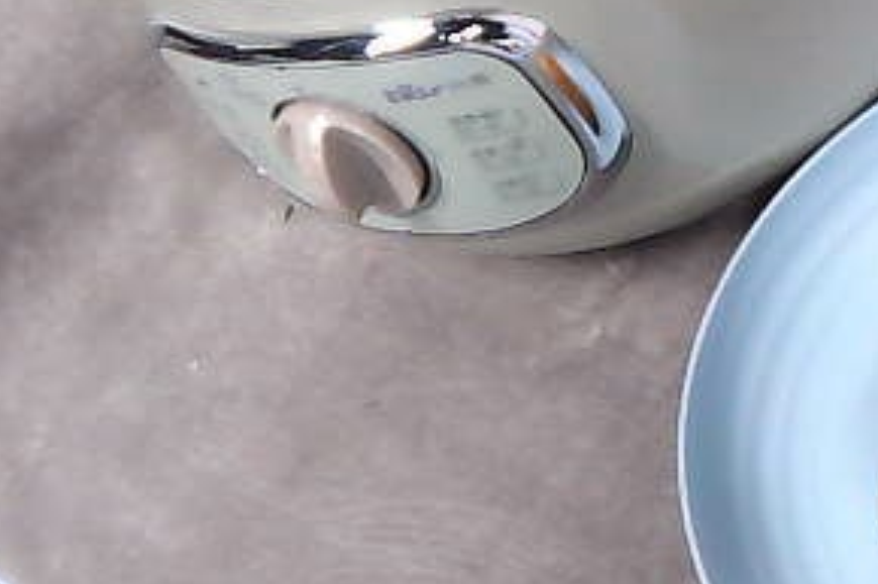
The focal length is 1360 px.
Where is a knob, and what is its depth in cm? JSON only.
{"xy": [358, 167], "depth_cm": 32.5}
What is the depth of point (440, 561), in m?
0.376
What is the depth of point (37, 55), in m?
0.552
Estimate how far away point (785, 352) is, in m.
0.344
